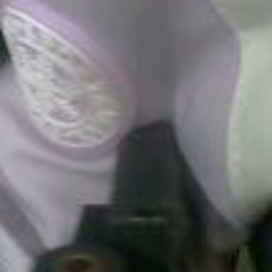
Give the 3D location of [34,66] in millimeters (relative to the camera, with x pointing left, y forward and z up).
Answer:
(15, 90, 10)

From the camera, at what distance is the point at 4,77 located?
0.098 metres

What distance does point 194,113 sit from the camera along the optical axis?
0.301ft

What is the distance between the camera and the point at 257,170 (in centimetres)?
8.6

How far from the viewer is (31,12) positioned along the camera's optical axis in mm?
92

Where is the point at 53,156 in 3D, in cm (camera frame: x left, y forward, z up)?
(1.3, 9.4, -0.3)

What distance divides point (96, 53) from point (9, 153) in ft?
0.070

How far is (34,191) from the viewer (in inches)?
3.67

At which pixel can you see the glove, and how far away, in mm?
(66,91), 90 mm

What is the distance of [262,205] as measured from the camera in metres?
0.086

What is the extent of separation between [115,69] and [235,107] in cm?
2.0

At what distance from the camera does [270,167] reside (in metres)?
0.086

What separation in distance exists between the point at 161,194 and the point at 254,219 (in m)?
0.016

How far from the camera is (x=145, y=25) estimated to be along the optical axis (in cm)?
9.2
